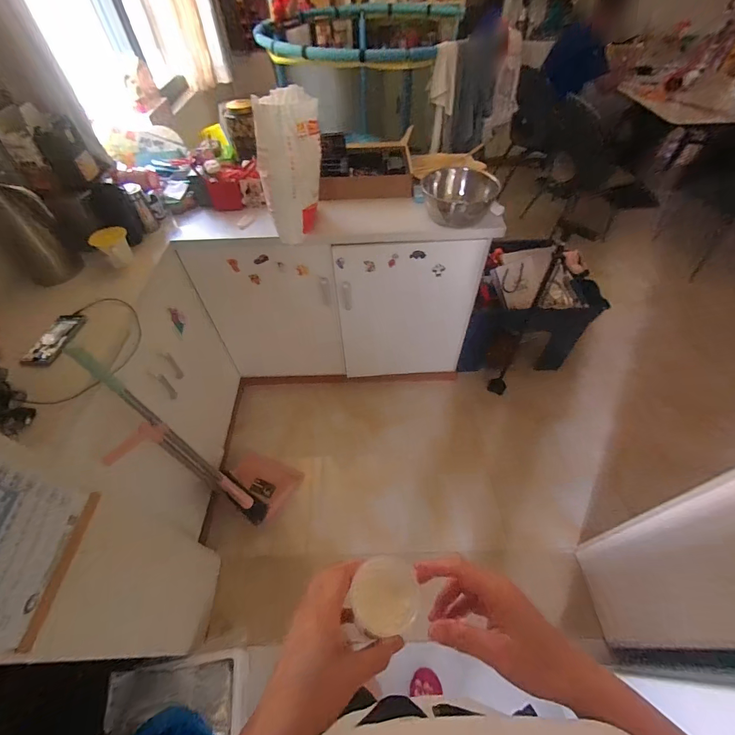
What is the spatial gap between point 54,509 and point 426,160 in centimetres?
145.7

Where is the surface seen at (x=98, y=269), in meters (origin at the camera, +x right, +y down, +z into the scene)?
(-0.800, -0.291, 1.040)

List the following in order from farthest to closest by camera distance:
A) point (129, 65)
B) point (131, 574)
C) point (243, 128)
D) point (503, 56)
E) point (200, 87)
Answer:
point (200, 87) → point (503, 56) → point (129, 65) → point (243, 128) → point (131, 574)

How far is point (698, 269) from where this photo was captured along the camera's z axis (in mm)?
2128

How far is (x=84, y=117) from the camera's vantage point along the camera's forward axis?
1041 millimetres

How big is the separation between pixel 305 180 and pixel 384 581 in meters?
1.032

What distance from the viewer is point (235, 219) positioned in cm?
118.9

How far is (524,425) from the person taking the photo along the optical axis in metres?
1.812

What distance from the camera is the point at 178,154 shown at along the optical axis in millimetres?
1314

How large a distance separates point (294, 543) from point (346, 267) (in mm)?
1098

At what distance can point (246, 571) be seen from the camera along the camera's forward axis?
1336 mm

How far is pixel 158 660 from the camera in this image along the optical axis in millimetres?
1043

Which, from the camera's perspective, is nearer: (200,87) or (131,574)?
(131,574)

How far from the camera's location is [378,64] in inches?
61.90

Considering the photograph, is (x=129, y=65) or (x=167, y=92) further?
(x=167, y=92)

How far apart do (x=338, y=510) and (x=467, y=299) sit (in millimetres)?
995

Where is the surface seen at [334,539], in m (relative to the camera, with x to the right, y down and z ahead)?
(-0.131, 0.695, 1.413)

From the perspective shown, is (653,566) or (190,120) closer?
(653,566)

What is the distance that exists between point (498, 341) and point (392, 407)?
624 millimetres

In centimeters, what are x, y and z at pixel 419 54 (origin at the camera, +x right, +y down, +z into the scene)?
(22.4, -134.3, 150.0)

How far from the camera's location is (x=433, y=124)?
166.9 centimetres

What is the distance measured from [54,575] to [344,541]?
37.81 inches

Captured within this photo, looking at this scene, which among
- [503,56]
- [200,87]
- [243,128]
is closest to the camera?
[243,128]
